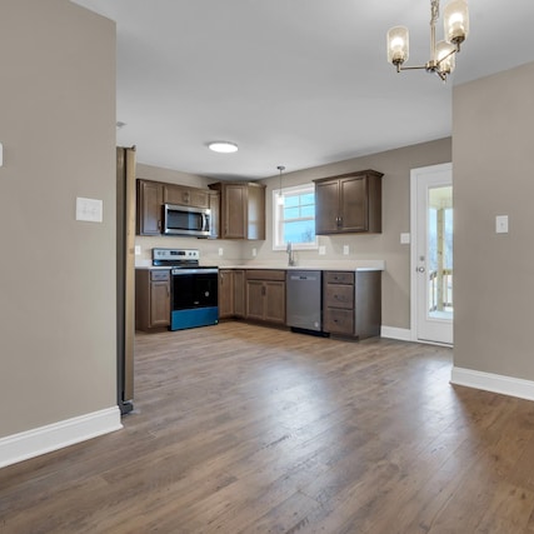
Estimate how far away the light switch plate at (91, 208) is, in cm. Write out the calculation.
Edge pixels: (75, 209), (103, 209)
Physical size ≈ 14.6 cm
Size in pixels = 103 − 75 = 28 px
Focal length ≈ 380 px
Depth = focal length × physical size ÷ size in pixels = 380 × 14.6 ÷ 28 = 198.1 cm
